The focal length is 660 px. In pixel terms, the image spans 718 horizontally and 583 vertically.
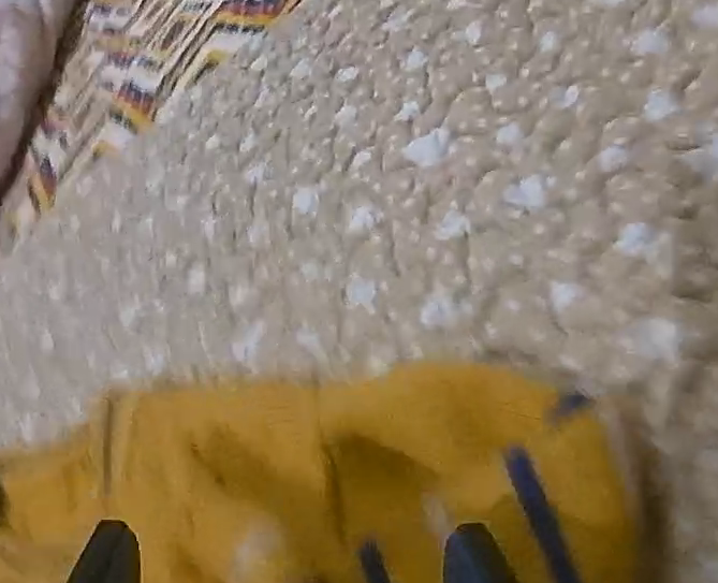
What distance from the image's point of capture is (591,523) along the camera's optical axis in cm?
13.4

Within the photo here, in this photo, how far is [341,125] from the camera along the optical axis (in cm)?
29.0

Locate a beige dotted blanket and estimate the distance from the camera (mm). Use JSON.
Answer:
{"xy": [674, 140], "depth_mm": 185}

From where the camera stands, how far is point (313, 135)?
29.8cm

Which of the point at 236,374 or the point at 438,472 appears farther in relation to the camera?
the point at 236,374

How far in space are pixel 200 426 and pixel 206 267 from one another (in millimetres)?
100

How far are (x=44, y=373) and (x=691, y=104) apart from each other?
0.348 m

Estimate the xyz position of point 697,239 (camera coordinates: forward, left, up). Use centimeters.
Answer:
(16.6, -9.3, 1.6)

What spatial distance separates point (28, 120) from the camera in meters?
0.678

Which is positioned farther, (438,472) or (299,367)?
(299,367)

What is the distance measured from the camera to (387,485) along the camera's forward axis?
0.171 meters

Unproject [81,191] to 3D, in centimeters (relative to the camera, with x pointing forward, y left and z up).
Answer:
(44.7, 19.9, 7.6)

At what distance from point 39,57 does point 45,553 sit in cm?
67.8

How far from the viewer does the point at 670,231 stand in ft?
0.566

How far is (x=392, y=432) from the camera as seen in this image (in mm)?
174

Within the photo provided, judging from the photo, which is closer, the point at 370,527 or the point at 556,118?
the point at 370,527

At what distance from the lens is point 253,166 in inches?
12.46

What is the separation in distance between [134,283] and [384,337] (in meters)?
0.174
